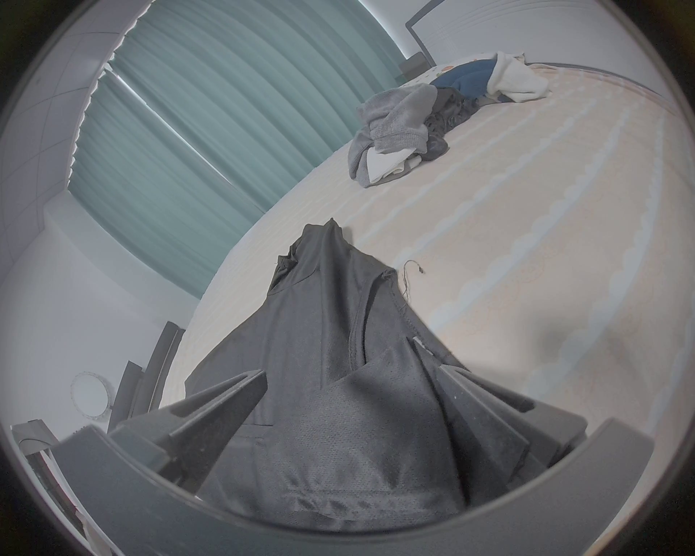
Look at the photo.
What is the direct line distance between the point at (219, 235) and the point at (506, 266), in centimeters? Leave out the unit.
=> 210.2
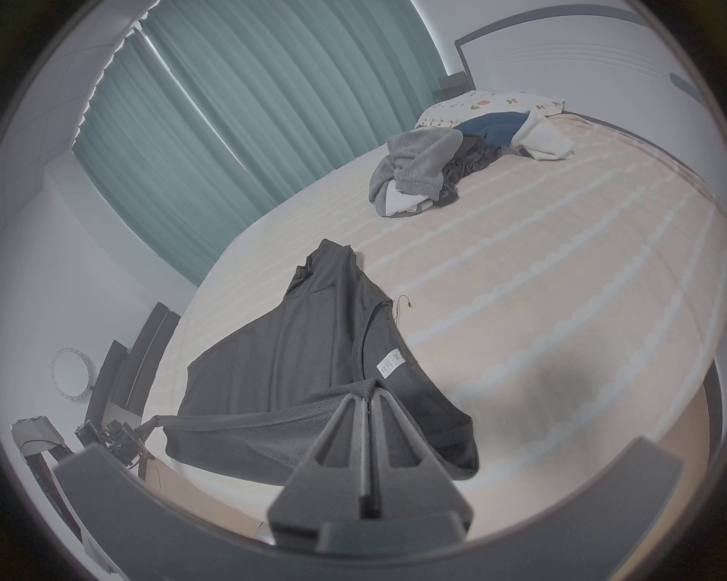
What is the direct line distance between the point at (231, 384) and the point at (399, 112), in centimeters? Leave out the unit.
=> 177.1
